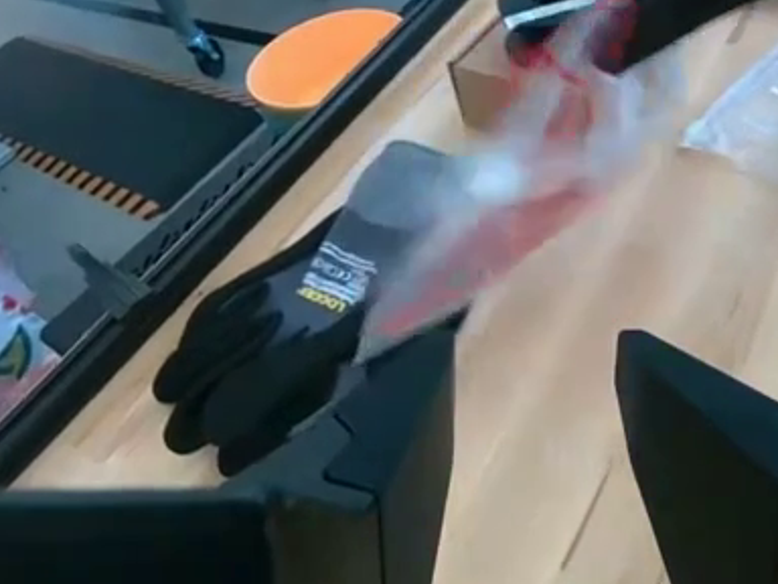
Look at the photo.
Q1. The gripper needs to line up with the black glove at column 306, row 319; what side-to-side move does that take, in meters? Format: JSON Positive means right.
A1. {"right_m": -0.108}

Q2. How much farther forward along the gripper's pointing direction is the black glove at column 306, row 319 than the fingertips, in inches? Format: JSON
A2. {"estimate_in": 9.1}

